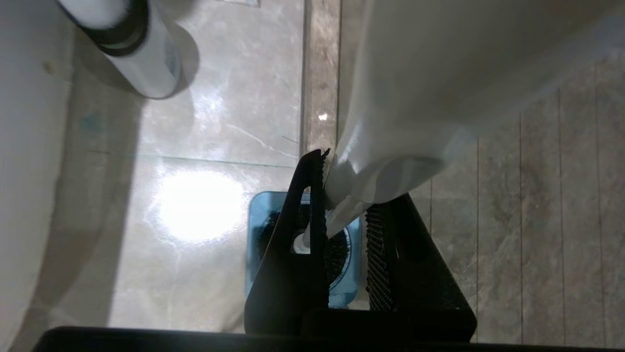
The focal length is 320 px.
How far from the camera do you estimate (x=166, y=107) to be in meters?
0.436

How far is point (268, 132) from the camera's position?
457 mm

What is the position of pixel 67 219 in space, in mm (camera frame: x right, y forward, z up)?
(-319, 402, -57)

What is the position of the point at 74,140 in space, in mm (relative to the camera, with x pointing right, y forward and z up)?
(-316, 411, 46)

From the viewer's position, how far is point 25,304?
1.255 feet

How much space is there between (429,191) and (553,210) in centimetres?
24.2

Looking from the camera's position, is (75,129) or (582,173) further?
(582,173)

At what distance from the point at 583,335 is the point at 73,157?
32.63 inches

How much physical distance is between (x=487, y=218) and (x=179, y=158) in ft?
1.559

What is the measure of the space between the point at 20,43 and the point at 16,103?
64 mm

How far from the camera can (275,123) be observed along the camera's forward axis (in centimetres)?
45.9

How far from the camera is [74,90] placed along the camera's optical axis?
0.415 meters

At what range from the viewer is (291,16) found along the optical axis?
1.561 ft

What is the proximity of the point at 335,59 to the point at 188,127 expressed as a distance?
0.221 metres

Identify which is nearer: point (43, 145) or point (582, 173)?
point (43, 145)

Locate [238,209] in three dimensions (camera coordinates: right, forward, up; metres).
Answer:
(-0.106, 0.442, -0.048)

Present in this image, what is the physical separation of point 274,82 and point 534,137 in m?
0.445

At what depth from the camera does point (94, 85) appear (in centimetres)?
42.0

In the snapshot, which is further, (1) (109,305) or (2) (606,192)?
(2) (606,192)

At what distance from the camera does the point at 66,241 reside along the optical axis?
15.76 inches

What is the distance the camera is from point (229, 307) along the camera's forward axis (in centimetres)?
43.1
